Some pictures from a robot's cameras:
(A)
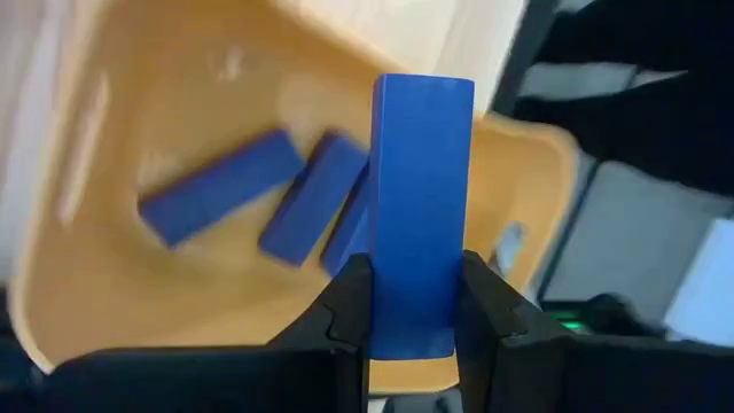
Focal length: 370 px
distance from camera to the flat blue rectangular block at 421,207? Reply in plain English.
The depth of the flat blue rectangular block at 421,207 is 0.088 m.
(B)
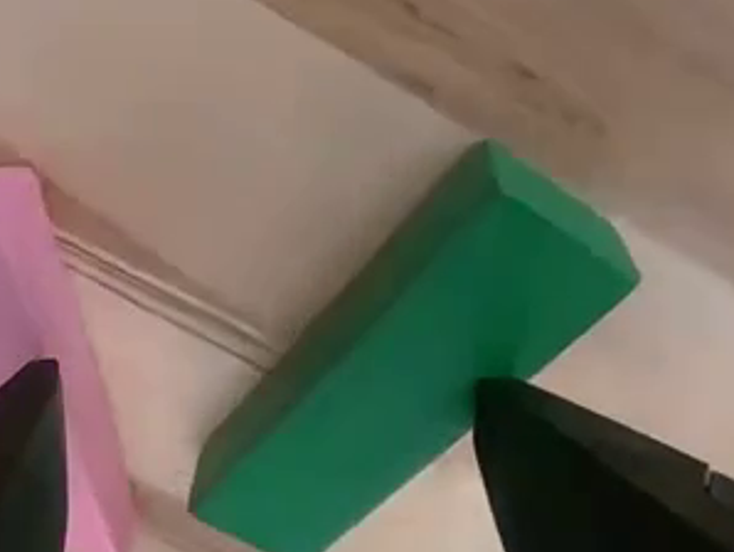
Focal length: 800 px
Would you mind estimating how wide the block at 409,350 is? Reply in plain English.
The true width of the block at 409,350 is 0.025 m.
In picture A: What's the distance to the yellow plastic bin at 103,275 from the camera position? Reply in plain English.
The yellow plastic bin at 103,275 sits 0.149 m from the camera.
